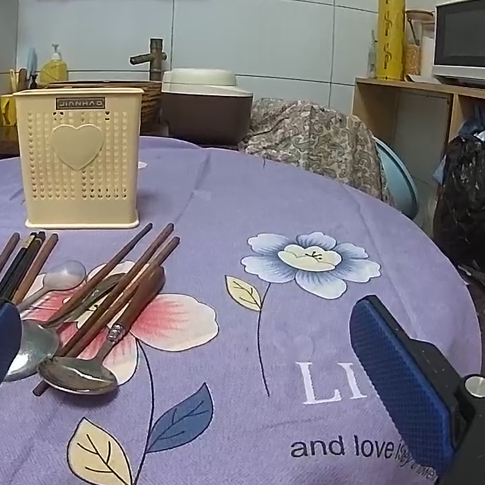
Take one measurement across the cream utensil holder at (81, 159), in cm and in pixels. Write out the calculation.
True size ~ 13.1 cm
Edge pixels: (20, 157), (137, 157)
Size in pixels = 137 - 20 = 117 px
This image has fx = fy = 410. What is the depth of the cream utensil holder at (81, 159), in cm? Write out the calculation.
Distance from the camera = focal length * true size / size in pixels = 410 * 13.1 / 117 = 45.9 cm
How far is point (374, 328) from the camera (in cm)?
9.3
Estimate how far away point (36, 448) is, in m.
0.168
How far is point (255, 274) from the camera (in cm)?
37.0
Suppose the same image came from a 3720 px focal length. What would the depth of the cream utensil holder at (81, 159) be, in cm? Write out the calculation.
Distance from the camera = focal length * true size / size in pixels = 3720 * 13.1 / 117 = 416.5 cm
